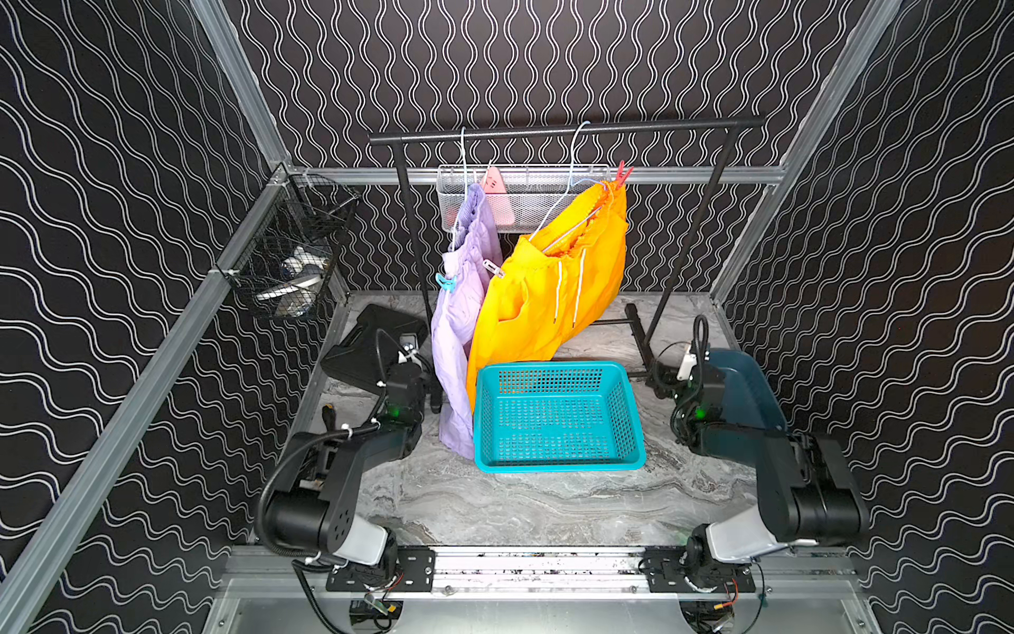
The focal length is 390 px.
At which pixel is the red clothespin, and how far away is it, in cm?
(622, 177), 79.1 cm
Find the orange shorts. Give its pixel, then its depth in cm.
(554, 286), 80.1 cm
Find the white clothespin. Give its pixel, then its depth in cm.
(486, 263), 62.9 cm
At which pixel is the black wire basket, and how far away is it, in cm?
(281, 270), 86.2 cm
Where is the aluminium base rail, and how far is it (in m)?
(479, 590), 0.750 m
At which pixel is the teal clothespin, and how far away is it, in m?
(445, 283), 0.575 m
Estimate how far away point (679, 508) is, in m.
0.839
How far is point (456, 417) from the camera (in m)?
0.759
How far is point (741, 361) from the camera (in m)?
1.006
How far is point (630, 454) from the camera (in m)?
0.848
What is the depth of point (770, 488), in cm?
48.6
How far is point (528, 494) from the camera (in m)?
0.855
